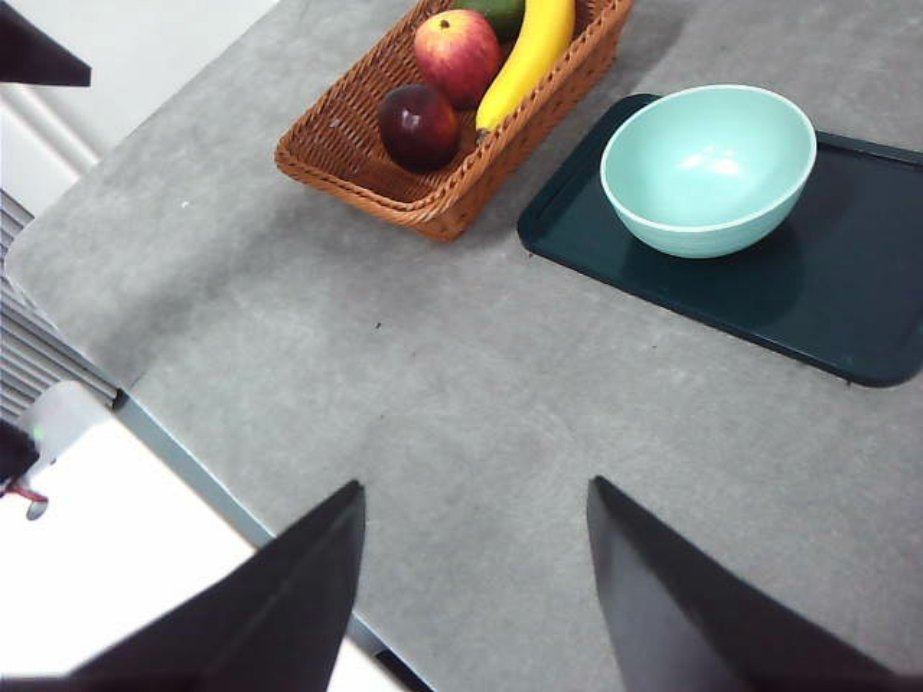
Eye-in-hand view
Would a 14 cm advance of the TCP along its approach vector fall short of the black tray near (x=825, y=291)? (Y/N)
Y
I need the approach-axis distance from the fingertips to the mint-green ceramic bowl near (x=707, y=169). Roughly is fine.
about 35 cm
The mint-green ceramic bowl, relative to the gripper: left side or right side?
right
The black tray right of the gripper? (Y/N)
Y
